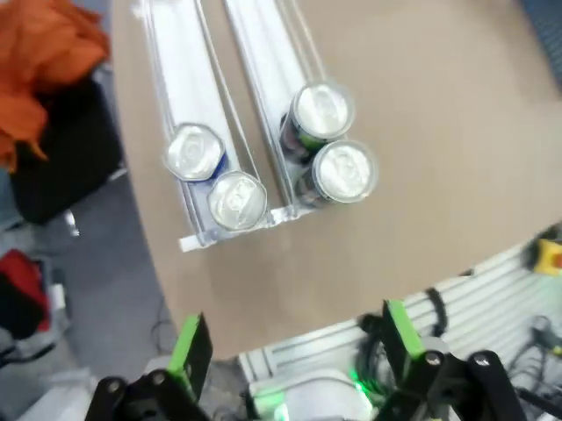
(1) What's the z-distance of the rack located at (179, 70) from the camera? Tell me briefly.
Solution: Somewhere near 38.2 cm.
(2) Find the depth of point (12, 260). Answer in a sentence.
Solution: The camera is 95.1 cm from point (12, 260).
(3) What is the distance between the camera and point (170, 286)? Answer in a sentence.
Solution: The camera is 39.0 cm from point (170, 286).
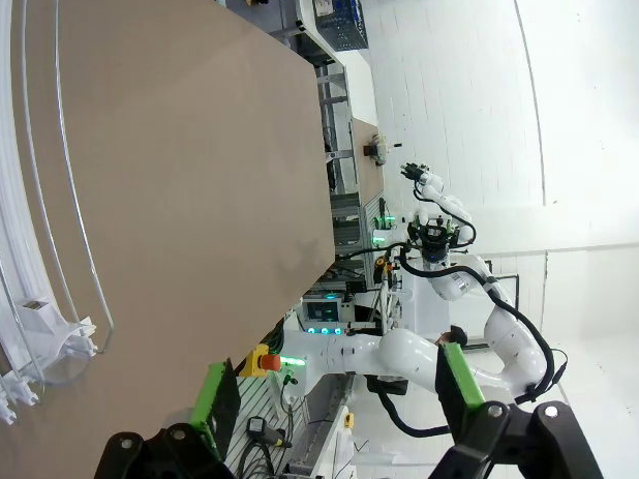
(4) What's the z-distance of the white rails located at (26, 228) from the camera? Tell me briefly.
Solution: Somewhere near 24.0 cm.
(5) Find the depth of point (492, 147). Answer in a sentence.
Solution: The camera is 410.6 cm from point (492, 147).
(6) What is the distance between the camera and point (584, 377)? Answer in a sentence.
Solution: The camera is 328.4 cm from point (584, 377).
